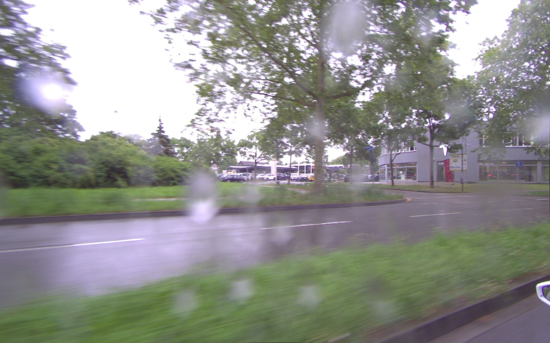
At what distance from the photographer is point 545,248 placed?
15.2ft

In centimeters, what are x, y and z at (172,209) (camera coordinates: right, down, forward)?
(-339, 113, 917)

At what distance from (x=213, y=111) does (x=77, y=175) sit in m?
10.4

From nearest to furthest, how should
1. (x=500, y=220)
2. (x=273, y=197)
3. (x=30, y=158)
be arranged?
(x=500, y=220)
(x=273, y=197)
(x=30, y=158)

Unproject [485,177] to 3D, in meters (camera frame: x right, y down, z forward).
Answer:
(24.78, 0.39, 33.60)

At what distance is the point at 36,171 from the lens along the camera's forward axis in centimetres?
1836

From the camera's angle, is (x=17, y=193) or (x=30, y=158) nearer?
(x=17, y=193)

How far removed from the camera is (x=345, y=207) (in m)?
10.8

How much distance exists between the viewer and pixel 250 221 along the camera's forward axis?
10.7 m

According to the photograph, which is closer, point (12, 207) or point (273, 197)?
point (12, 207)

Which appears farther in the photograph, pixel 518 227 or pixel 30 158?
pixel 30 158

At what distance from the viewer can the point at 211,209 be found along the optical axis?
9.70 metres

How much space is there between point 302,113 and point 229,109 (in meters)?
5.37

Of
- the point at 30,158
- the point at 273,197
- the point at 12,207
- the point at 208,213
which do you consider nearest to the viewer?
the point at 12,207

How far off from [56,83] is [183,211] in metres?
8.24

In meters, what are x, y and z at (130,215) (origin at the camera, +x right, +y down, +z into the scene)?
(-4.44, 1.21, 8.55)

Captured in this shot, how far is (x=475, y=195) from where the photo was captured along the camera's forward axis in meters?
17.4

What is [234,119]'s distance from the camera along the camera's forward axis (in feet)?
52.5

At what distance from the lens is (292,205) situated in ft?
36.7

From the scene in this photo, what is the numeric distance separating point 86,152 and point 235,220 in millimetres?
15753

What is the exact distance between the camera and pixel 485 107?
3022 cm

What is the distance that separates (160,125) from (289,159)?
74.6 ft

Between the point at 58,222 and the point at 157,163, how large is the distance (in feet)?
56.5
